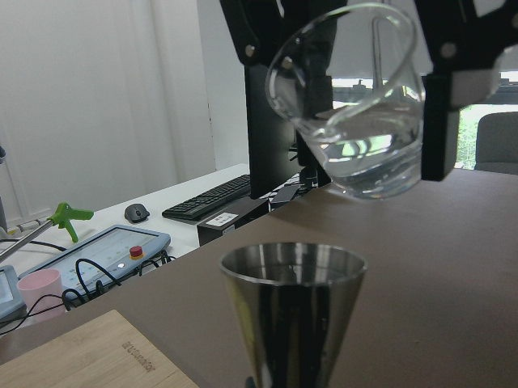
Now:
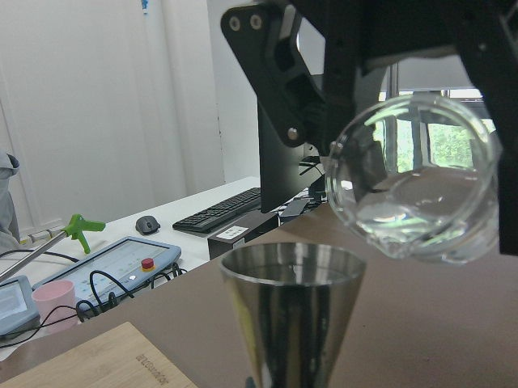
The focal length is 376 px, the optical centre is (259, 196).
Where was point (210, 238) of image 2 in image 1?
[199, 225]
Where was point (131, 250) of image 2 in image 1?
[119, 239]
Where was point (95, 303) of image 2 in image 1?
[83, 292]
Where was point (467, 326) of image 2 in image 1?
[456, 309]
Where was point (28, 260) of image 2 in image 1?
[14, 250]
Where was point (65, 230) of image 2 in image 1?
[51, 219]
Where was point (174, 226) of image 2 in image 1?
[163, 214]
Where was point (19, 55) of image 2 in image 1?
[1, 40]
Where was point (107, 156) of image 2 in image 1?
[95, 144]
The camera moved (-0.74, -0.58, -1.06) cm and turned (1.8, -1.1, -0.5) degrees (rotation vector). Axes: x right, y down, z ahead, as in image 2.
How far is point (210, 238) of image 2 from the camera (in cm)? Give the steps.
In image 1: (199, 225)
Lens distortion: small
With the camera's turn undone = (199, 225) rotated by (-1.8, 1.1, 0.5) degrees = (206, 236)
Shift in x = 206 - 210 = -4 px, too small to triangulate
Depth ≈ 96.8 cm
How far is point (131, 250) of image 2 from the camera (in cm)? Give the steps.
In image 1: (119, 239)
Lens distortion: small
With the camera's turn undone = (119, 239) rotated by (-1.8, 1.1, 0.5) degrees = (126, 249)
Shift in x = 126 - 131 = -5 px, too small to triangulate
Depth ≈ 101.2 cm
